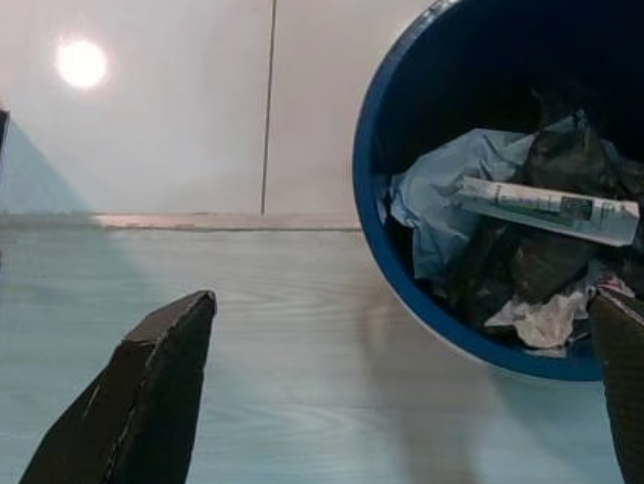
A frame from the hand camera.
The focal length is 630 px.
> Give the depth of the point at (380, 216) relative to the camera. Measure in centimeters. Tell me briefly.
The depth is 43.5 cm.
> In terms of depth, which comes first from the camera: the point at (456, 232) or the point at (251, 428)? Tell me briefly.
That's the point at (456, 232).
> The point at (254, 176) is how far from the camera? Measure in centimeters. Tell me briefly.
Approximately 74.3 cm.
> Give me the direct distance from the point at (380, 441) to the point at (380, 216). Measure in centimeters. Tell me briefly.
Around 32.9 cm, point to point.
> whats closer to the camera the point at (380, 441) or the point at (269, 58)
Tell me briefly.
Looks like the point at (380, 441).
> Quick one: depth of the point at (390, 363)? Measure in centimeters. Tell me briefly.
About 67.9 cm from the camera.
